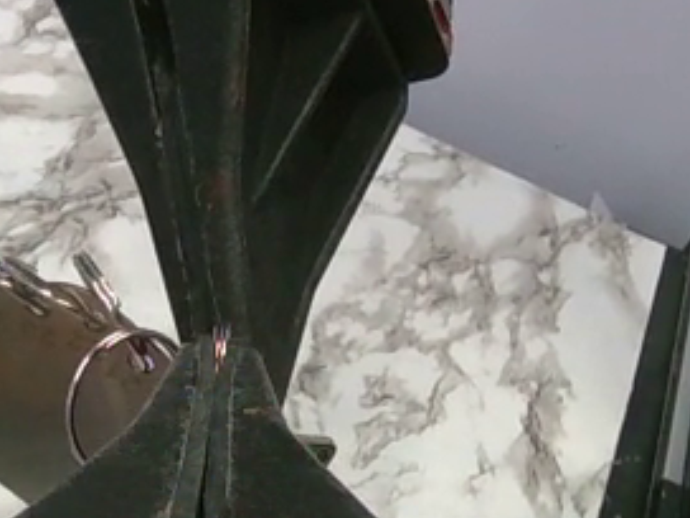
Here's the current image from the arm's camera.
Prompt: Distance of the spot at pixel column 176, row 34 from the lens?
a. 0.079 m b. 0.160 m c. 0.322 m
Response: b. 0.160 m

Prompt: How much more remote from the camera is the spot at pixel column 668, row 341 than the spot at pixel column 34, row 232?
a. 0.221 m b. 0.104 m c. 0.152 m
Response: b. 0.104 m

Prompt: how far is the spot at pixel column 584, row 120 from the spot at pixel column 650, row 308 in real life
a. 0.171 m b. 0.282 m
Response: a. 0.171 m

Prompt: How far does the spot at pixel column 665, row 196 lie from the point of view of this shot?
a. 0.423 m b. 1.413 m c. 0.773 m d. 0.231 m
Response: c. 0.773 m

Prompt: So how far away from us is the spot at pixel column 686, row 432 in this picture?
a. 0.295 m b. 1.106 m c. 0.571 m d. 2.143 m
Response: c. 0.571 m

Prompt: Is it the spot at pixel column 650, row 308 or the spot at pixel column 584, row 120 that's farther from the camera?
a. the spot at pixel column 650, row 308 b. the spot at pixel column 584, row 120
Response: b. the spot at pixel column 584, row 120

